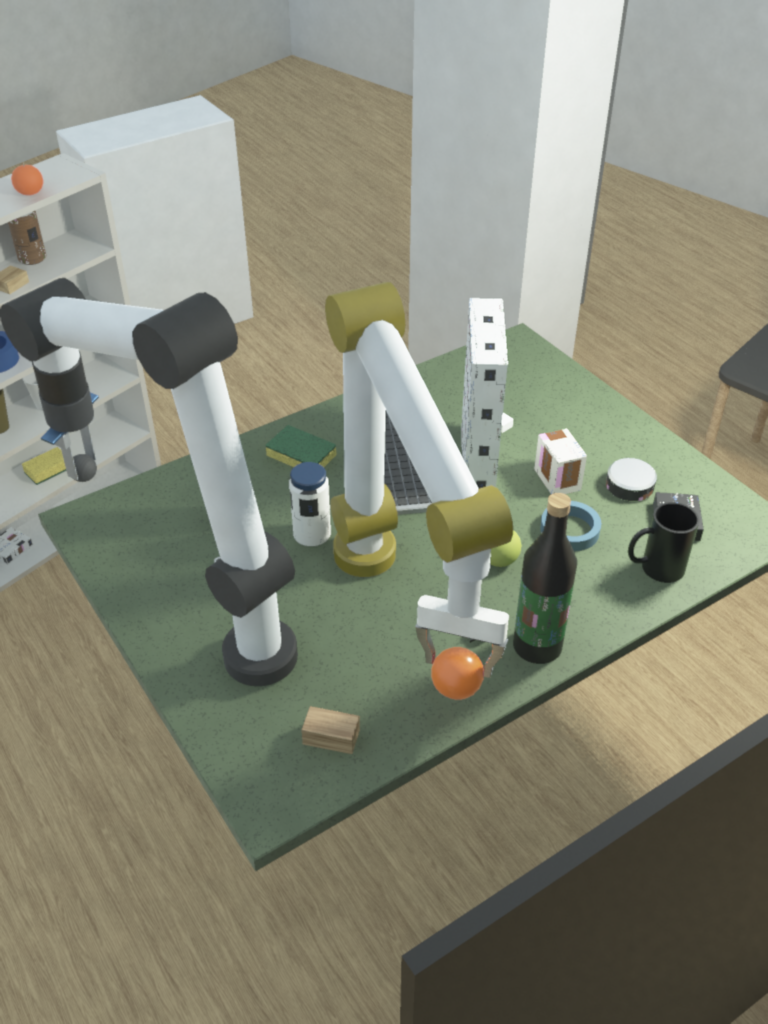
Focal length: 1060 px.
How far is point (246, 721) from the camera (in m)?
1.53
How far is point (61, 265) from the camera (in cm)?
249.4
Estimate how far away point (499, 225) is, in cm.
257.9
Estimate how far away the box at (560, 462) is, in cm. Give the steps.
True span ≈ 9.0 cm
Opposite edges: (536, 459), (584, 465)
Span in the image = √((584 − 536)² + (465 − 459)²) = 48 px
Distance = focal length × true span ÷ span in the image = 1060 × 9.0 ÷ 48 = 198.8 cm
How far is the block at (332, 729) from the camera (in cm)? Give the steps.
True span ≈ 7.7 cm
Opposite edges: (303, 724), (357, 735)
Span in the image = √((357 − 303)² + (735 − 724)²) = 55 px
Distance = focal length × true span ÷ span in the image = 1060 × 7.7 ÷ 55 = 148.4 cm
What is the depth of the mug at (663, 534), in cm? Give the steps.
True span ≈ 12.7 cm
Opposite edges: (651, 577), (672, 502)
Span in the image = √((672 − 651)² + (577 − 502)²) = 78 px
Distance = focal length × true span ÷ span in the image = 1060 × 12.7 ÷ 78 = 172.6 cm
